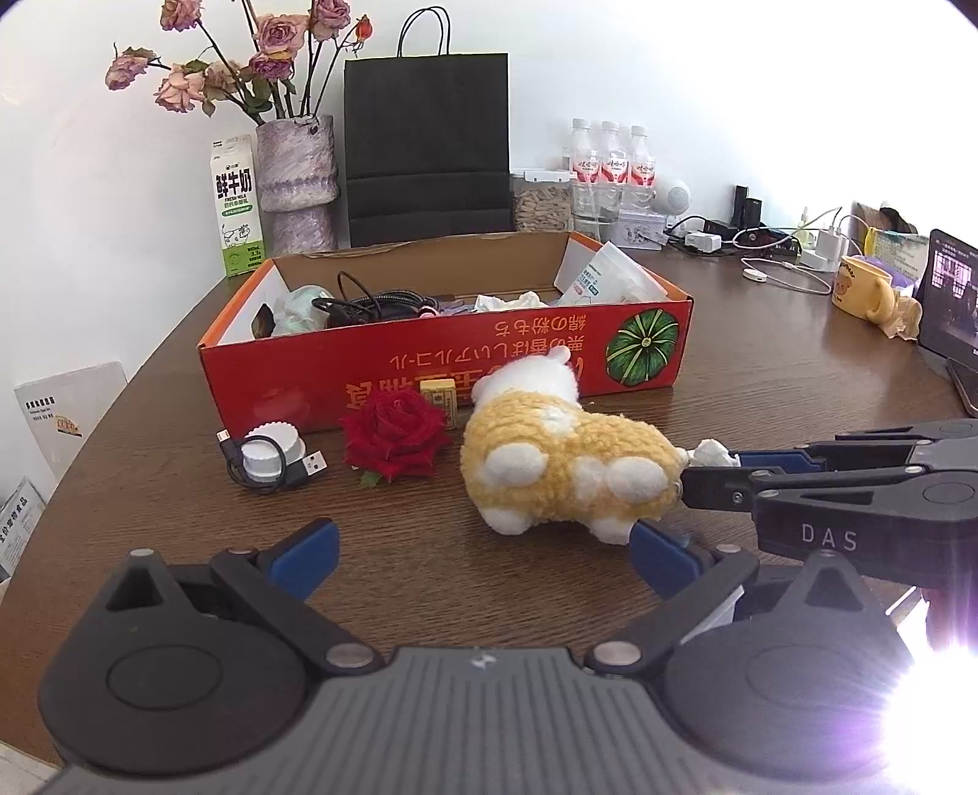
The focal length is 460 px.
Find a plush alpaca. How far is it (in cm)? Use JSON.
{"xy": [538, 459], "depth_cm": 18.7}
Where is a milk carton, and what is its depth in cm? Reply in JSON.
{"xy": [232, 161], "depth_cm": 56.1}
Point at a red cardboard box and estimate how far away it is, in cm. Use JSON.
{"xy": [300, 379], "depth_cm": 25.7}
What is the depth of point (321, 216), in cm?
64.8
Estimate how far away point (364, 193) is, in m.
0.627
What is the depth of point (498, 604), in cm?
18.3
